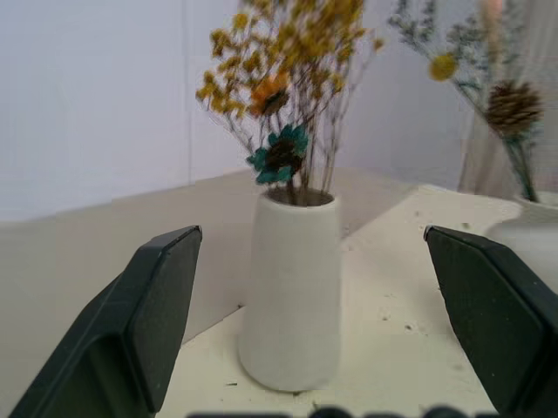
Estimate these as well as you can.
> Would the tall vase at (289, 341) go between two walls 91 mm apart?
yes
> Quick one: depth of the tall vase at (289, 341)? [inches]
The tall vase at (289, 341) sits about 8.7 in away.
